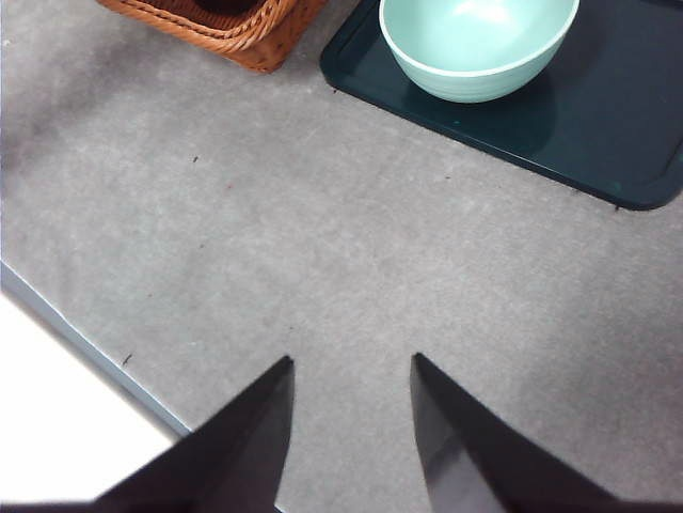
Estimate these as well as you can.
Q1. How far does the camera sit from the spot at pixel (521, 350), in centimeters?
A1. Approximately 27 centimeters.

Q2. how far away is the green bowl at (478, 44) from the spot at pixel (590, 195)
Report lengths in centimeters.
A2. Approximately 14 centimeters.

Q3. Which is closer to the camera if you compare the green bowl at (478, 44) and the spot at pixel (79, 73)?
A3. The green bowl at (478, 44).

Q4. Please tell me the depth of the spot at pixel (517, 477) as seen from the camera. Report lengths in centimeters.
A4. Approximately 7 centimeters.

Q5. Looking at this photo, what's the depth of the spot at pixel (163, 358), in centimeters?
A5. Approximately 32 centimeters.

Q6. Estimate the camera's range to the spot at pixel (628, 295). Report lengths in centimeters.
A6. Approximately 27 centimeters.

